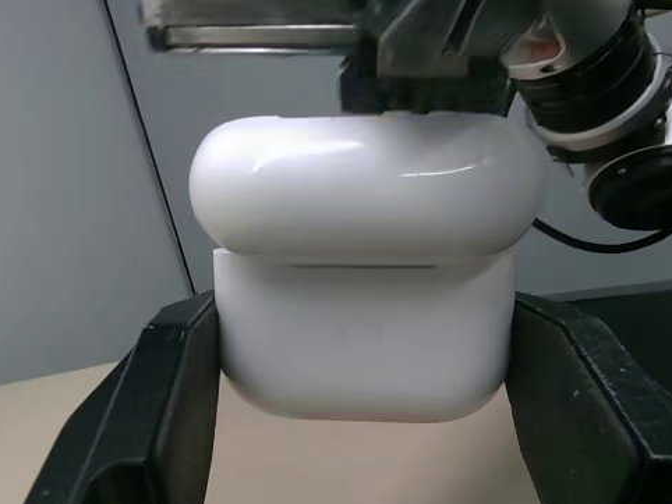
Prompt: How far into the scene is point x=541, y=320, counting from the camera?
Response: 0.082 m

Prompt: Looking at this photo, what's the depth of point x=368, y=124?
Response: 0.076 m

Prompt: What is the distance between the camera and point x=365, y=155?
Response: 0.073 m

Prompt: Compared with point x=632, y=194, is point x=587, y=394 closer to the camera? True or false?
Response: true

Prompt: how far point x=368, y=124 from point x=541, y=320
Response: 0.038 m

Prompt: What is the distance between point x=438, y=160 and point x=632, y=194, measured point to point?
Response: 0.262 m

Prompt: What's the z-distance of point x=438, y=160 from the camera?
Response: 0.072 m

